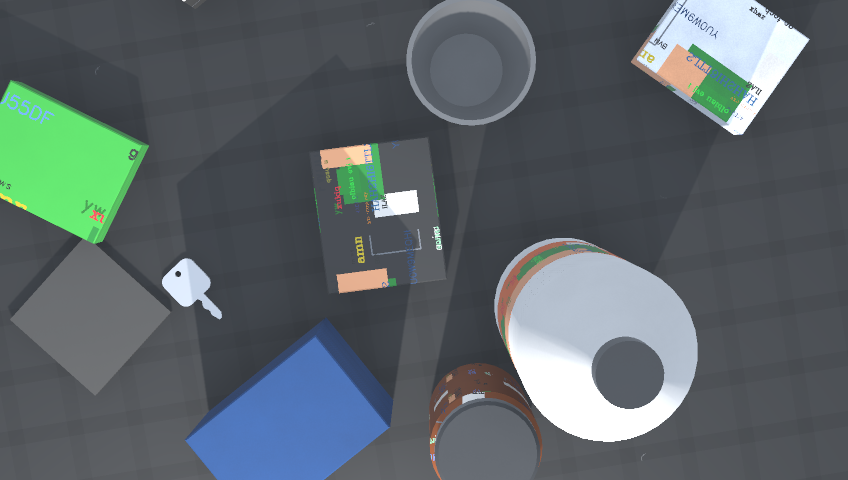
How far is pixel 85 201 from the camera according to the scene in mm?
937

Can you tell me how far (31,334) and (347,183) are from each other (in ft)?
0.741

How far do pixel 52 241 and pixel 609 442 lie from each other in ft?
1.247

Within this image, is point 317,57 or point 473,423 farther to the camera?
point 317,57

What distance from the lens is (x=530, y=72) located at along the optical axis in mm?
863

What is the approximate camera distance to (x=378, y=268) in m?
0.936

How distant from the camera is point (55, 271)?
960mm

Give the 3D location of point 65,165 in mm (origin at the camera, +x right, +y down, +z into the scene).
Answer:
(-222, -46, 935)

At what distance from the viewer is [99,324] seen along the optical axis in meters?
0.961

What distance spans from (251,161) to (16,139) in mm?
146

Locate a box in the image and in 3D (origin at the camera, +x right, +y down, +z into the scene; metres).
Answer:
(721, 56), at (0.184, -0.113, 0.932)

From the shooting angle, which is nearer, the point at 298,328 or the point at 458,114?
the point at 458,114

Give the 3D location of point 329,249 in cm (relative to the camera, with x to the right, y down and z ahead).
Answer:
(-5.9, 0.6, 93.6)

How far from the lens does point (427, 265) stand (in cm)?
93.6

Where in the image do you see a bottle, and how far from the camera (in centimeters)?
[595,339], 68.4 centimeters

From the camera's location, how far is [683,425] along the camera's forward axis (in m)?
0.972

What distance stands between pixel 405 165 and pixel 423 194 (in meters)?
0.021

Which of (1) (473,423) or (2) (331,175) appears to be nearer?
(1) (473,423)

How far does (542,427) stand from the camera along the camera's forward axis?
97.2 centimetres
